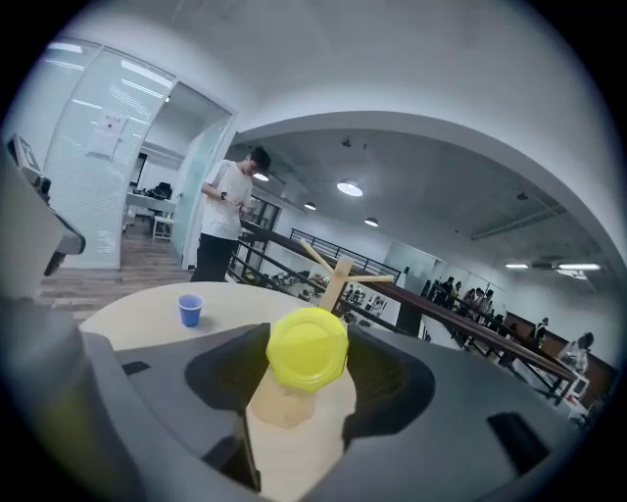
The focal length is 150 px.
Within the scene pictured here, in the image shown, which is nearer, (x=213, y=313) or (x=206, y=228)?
(x=213, y=313)

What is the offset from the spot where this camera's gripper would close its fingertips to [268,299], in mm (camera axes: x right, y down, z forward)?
(-187, 164, 551)

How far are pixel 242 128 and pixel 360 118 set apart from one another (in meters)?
1.626

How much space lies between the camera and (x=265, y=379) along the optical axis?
0.909ft

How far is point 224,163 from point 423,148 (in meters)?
3.220

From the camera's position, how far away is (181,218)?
1854mm

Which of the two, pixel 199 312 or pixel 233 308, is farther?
pixel 233 308

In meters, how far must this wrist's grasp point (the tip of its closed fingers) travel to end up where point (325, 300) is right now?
0.120

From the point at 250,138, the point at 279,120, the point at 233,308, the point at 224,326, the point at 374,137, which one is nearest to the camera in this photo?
the point at 224,326

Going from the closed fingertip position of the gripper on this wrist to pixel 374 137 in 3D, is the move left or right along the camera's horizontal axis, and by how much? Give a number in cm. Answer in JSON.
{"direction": "right", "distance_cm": 125.7}

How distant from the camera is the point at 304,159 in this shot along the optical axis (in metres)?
4.112

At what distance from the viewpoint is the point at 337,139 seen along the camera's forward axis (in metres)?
2.788

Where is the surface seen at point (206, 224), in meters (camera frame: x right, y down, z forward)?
(-0.895, -0.247, 1.104)

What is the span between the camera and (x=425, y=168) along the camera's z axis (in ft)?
8.142

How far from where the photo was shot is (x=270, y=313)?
0.564m

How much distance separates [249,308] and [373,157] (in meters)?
3.821

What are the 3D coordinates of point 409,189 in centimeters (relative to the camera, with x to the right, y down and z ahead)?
(281.4, -179.3, 355.9)

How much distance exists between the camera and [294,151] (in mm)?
3805

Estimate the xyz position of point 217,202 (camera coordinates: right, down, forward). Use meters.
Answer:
(-0.792, -0.426, 1.096)

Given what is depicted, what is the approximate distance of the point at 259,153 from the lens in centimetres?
111.1

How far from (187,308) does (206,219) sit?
3.537 feet

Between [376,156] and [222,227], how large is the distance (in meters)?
3.453

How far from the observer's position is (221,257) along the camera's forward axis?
1.251m

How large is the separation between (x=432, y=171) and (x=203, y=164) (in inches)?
167.91

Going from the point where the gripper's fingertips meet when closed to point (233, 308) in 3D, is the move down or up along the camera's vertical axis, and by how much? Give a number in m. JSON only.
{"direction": "down", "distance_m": 0.154}

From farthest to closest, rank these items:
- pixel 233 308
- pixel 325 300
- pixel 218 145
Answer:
pixel 218 145, pixel 233 308, pixel 325 300

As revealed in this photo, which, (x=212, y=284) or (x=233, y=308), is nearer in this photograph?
(x=233, y=308)
